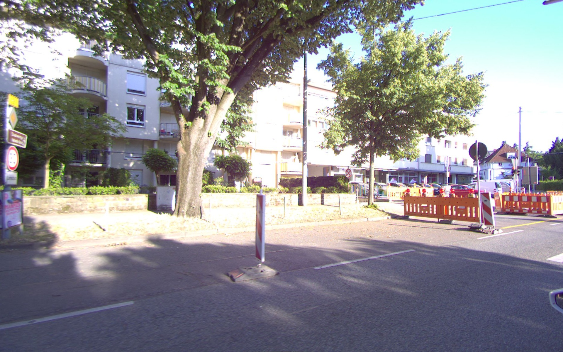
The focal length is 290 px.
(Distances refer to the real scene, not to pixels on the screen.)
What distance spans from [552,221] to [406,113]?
7380 mm

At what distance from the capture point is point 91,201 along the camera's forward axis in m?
11.4

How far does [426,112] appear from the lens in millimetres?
13543

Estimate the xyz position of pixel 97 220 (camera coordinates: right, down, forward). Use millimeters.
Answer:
(-6083, 1329, 9431)

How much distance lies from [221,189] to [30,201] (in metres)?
7.48

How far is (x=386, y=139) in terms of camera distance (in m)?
15.1

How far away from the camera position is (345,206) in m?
15.2

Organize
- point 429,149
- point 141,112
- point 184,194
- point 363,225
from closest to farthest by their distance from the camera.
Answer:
point 184,194, point 363,225, point 141,112, point 429,149

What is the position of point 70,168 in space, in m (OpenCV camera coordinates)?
(-16.78, -0.71, 22.69)

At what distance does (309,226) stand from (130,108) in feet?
75.4

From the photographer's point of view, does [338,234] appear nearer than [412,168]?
Yes

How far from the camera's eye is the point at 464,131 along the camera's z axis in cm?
1436

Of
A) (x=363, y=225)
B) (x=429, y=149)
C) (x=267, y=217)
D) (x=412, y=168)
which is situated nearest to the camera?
(x=267, y=217)

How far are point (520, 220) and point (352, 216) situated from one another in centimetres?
692

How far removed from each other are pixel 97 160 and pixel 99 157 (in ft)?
0.76

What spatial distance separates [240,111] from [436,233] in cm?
844

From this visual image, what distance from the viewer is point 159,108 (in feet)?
85.6

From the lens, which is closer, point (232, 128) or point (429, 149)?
point (232, 128)

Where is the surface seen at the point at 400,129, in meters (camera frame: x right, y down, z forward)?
(6.00, -2.42, 14.88)

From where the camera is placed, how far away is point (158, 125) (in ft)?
84.6

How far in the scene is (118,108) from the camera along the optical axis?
23.5m

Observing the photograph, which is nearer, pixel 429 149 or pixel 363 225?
pixel 363 225

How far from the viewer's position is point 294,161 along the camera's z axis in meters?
32.1
